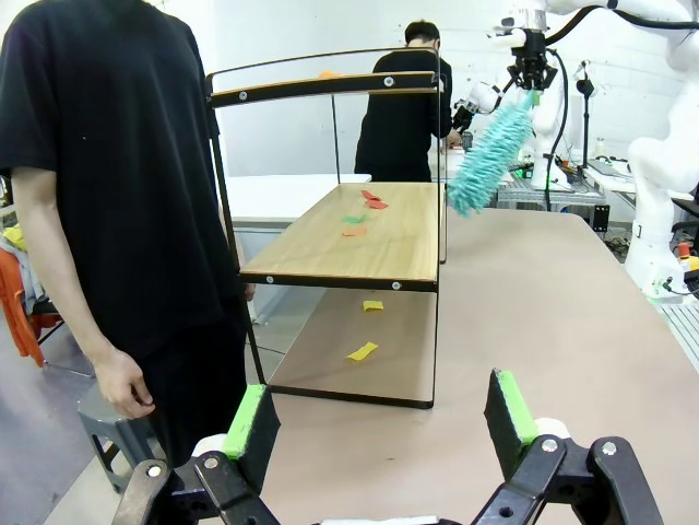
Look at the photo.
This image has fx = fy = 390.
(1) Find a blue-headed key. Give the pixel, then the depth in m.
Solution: not in frame
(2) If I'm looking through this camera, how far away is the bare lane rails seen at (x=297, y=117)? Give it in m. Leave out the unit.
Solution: not in frame
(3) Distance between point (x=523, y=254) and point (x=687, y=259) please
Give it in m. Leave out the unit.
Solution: 0.60
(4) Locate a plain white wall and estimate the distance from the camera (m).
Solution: (x=294, y=119), 2.69 m
